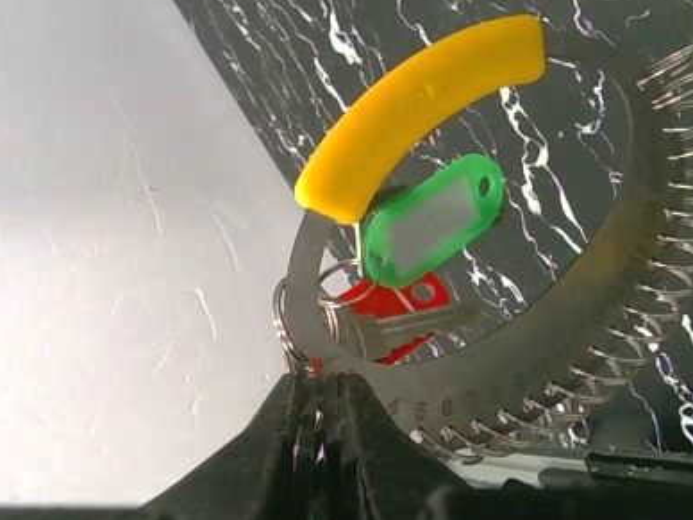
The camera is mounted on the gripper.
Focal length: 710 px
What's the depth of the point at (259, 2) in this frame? 604 millimeters
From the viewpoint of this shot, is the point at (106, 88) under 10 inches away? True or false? false
